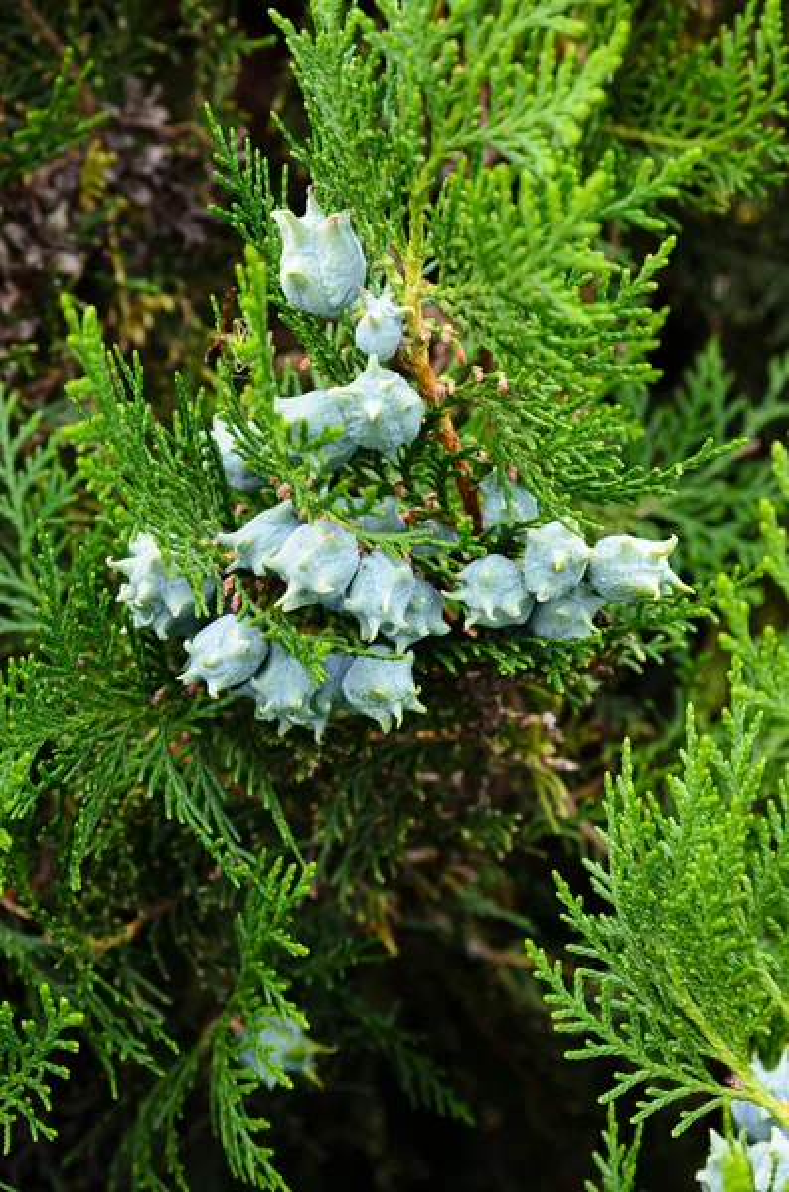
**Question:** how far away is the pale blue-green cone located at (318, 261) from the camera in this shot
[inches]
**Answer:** ~11.3in.

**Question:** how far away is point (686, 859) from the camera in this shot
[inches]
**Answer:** ~11.6in.

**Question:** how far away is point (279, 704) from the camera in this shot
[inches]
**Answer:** ~11.9in.

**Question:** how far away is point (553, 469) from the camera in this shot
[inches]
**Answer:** ~11.6in.

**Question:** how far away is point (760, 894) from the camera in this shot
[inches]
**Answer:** ~12.1in.

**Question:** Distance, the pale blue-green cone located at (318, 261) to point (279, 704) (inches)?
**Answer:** ~2.8in.

